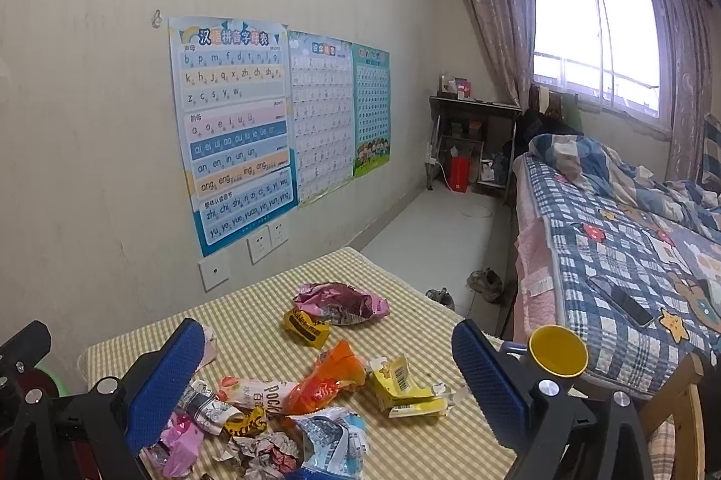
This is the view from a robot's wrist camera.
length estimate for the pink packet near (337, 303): 122 millimeters
